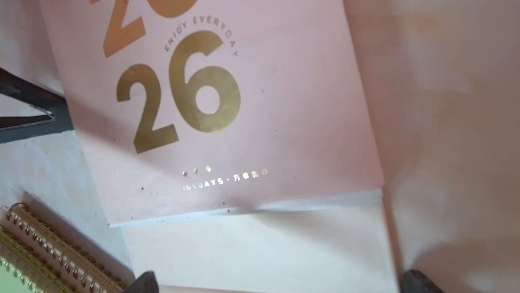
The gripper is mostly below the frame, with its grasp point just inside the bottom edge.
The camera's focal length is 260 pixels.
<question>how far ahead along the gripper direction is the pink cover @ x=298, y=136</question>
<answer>0.9 inches.</answer>
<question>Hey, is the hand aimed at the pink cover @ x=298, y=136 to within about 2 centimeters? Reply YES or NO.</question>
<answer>NO.</answer>
